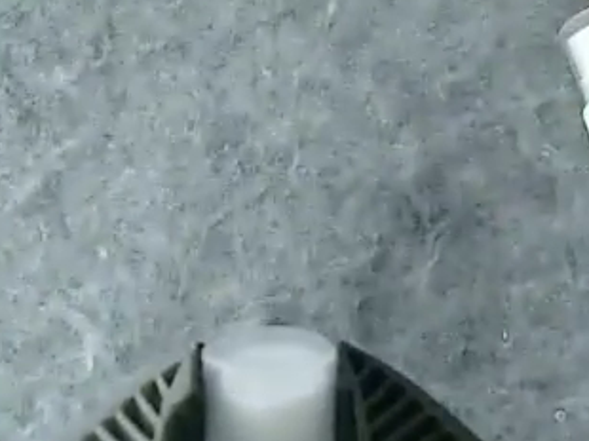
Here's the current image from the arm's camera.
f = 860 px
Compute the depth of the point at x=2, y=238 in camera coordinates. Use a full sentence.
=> The point at x=2, y=238 sits 262 mm from the camera.
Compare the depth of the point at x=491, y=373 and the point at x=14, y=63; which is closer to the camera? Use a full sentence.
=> Checking the point at x=491, y=373 against the point at x=14, y=63, the one with less depth is the point at x=491, y=373.
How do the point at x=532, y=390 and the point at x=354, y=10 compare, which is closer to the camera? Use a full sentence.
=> Between the point at x=532, y=390 and the point at x=354, y=10, the one that comes first in depth is the point at x=532, y=390.
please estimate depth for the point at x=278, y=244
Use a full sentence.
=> The photo places the point at x=278, y=244 at a depth of 251 mm.
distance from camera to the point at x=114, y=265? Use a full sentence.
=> In camera coordinates, the point at x=114, y=265 has a depth of 255 mm.
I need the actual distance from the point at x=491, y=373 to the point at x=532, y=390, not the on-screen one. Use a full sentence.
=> The straight-line distance between the point at x=491, y=373 and the point at x=532, y=390 is 12 mm.
